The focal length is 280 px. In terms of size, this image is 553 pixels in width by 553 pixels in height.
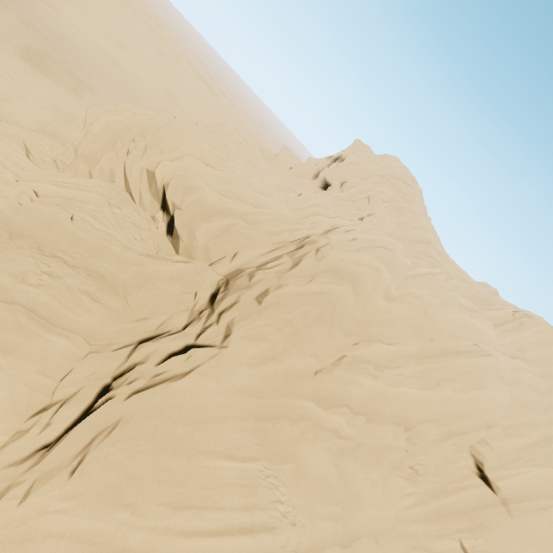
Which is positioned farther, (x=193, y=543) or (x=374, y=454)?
(x=374, y=454)

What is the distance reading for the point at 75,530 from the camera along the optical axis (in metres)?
6.73

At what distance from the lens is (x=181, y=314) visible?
12695 mm

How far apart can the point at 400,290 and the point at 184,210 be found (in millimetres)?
11002

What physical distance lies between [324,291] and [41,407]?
36.5ft

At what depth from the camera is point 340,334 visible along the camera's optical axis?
446 inches

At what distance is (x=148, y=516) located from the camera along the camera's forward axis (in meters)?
7.10

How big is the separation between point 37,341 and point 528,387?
22184 millimetres

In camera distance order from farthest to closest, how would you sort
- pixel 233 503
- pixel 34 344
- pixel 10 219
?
pixel 10 219
pixel 34 344
pixel 233 503

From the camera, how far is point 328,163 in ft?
82.8

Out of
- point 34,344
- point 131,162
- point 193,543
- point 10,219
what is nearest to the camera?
point 193,543

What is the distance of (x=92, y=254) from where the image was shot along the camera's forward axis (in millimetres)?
12617

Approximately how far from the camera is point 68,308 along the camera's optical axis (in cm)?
1113

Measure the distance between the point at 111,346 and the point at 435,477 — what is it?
16.5 meters

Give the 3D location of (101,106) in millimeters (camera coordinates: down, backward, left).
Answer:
(-11149, -18156, 11490)

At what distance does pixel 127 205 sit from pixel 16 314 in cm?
807

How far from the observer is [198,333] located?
11.1m

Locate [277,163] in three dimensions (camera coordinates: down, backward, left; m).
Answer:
(-11.60, -28.44, -0.13)

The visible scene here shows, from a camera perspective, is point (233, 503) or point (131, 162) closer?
point (233, 503)

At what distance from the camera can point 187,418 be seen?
8.43 metres

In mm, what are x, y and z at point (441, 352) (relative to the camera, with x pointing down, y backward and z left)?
(3565, -12891, -7714)

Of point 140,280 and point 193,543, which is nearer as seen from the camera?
point 193,543

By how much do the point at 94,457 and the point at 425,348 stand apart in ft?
43.6
